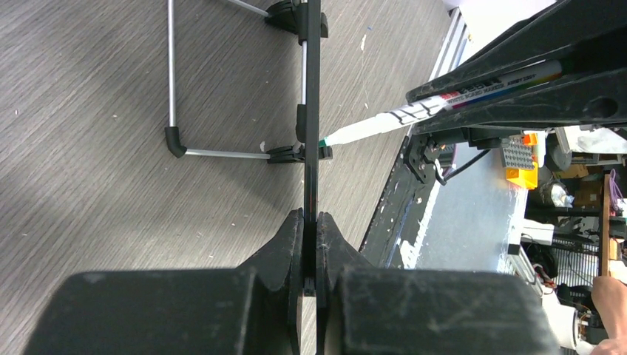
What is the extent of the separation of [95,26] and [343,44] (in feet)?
0.916

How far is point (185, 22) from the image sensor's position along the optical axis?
27.6 centimetres

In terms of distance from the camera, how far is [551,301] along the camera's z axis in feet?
2.992

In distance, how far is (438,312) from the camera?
3.2 centimetres

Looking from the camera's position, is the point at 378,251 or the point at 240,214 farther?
the point at 378,251

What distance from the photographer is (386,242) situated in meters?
0.458

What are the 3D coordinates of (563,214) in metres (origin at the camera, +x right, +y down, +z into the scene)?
(2.441, 0.343, 3.079)

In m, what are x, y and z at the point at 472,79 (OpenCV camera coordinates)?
(0.075, -0.047, 0.150)

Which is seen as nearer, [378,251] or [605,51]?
[605,51]

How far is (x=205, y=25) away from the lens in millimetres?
288

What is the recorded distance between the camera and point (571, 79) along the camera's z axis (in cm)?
13.1

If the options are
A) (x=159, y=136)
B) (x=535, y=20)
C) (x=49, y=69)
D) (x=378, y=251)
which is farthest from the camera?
(x=378, y=251)

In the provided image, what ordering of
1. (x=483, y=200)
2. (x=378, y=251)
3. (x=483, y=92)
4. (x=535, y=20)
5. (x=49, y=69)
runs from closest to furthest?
(x=535, y=20)
(x=483, y=92)
(x=49, y=69)
(x=378, y=251)
(x=483, y=200)

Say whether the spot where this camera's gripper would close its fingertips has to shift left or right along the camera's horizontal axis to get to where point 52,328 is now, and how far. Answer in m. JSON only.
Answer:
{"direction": "left", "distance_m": 0.023}

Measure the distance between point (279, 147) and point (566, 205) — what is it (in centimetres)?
363.9

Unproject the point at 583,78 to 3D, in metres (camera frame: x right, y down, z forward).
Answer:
(0.106, -0.040, 0.124)

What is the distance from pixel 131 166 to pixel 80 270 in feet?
0.261

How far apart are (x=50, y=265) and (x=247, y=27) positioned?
259mm

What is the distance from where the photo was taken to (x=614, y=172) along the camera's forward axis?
8.651 feet

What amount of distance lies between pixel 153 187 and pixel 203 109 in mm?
81

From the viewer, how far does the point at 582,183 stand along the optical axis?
307.3 centimetres

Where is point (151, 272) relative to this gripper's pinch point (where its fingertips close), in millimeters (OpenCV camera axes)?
(-15, -8, -115)

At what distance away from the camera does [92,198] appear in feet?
0.736

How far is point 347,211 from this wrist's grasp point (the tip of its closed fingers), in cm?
26.3

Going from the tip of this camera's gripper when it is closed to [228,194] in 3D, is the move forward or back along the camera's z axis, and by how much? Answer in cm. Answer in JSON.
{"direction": "forward", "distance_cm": 14.6}

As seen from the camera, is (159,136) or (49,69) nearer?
(49,69)

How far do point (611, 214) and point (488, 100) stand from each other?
3257 mm
